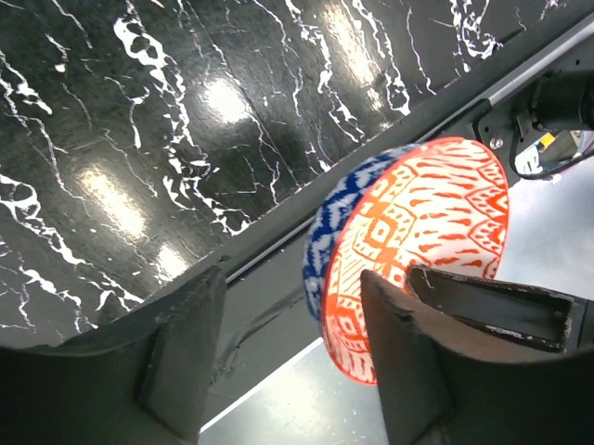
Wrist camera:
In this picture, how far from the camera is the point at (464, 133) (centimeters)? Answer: About 40.9 cm from the camera.
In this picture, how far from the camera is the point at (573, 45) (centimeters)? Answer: About 41.5 cm from the camera.
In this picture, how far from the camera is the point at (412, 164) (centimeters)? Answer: About 16.8 cm from the camera.
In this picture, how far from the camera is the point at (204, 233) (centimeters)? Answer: About 35.0 cm from the camera.
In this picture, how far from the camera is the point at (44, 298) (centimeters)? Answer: About 32.1 cm from the camera.
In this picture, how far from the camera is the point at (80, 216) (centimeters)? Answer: About 31.1 cm from the camera.
